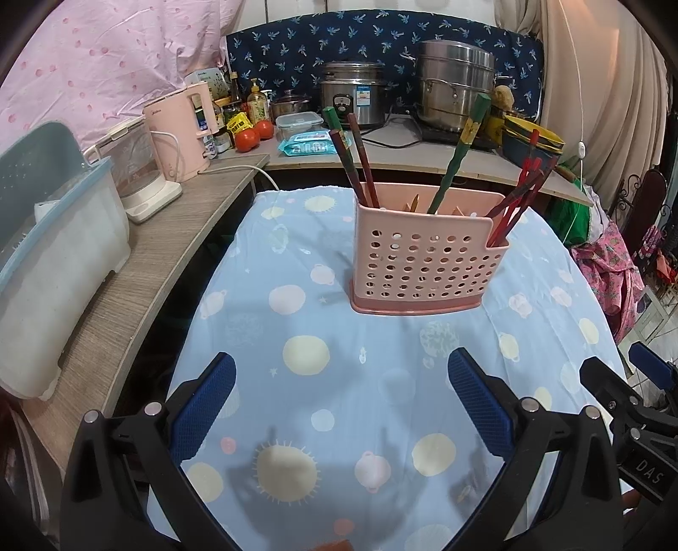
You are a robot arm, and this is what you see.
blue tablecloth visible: Yes
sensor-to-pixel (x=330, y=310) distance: 32.9cm
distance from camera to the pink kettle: 48.7cm
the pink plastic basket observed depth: 26.8cm
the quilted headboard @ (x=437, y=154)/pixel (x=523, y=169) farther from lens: Not in frame
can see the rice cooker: Yes
